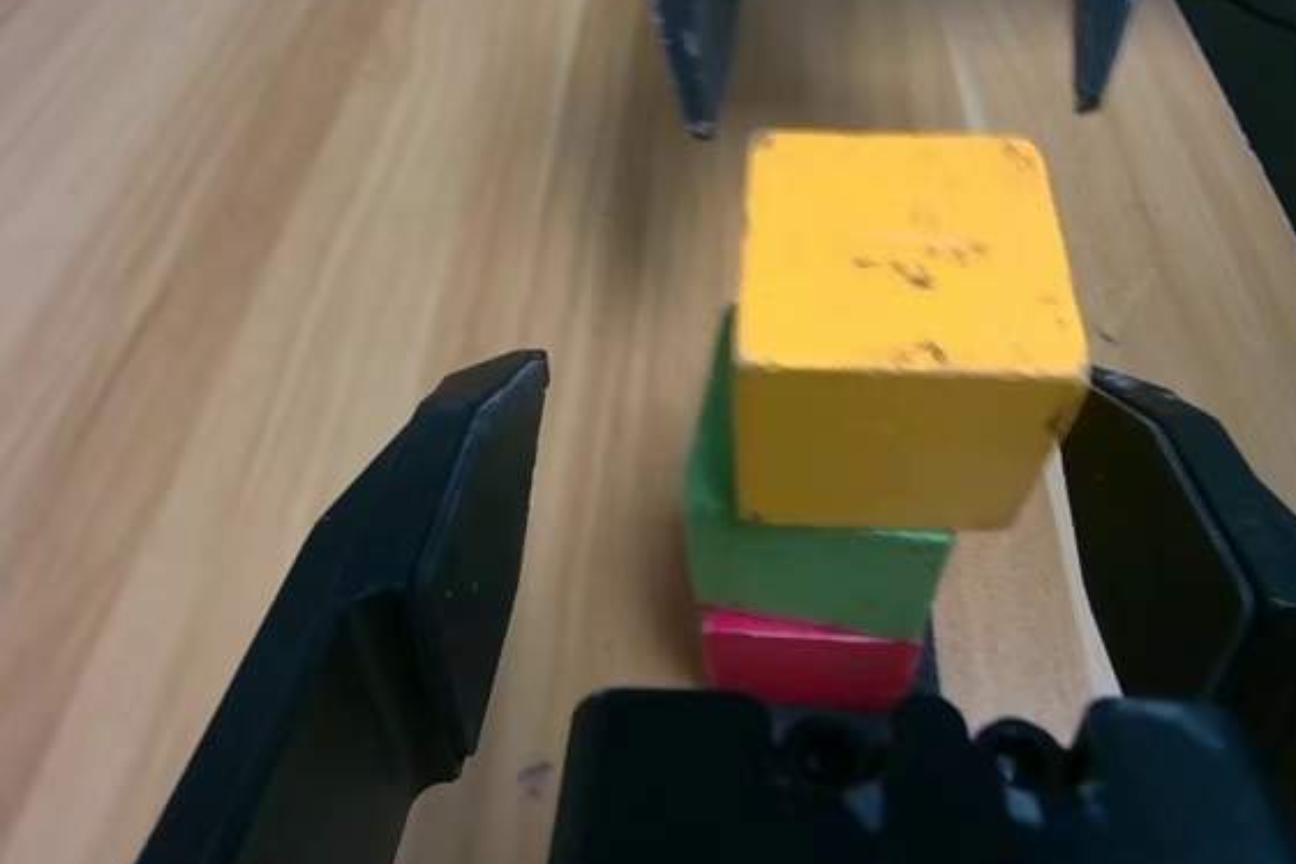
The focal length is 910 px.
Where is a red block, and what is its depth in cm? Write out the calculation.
Position in the image: (772, 659)
Endpoints: (706, 649), (911, 682)
Apparent span = sqrt((911 - 706)^2 + (682 - 649)^2) = 208 px
Actual span ≈ 4.0 cm
Distance = focal length * actual span / apparent span = 910 * 4.0 / 208 = 17.5 cm
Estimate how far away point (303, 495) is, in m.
0.225
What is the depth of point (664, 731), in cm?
6.1
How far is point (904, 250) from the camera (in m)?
0.108
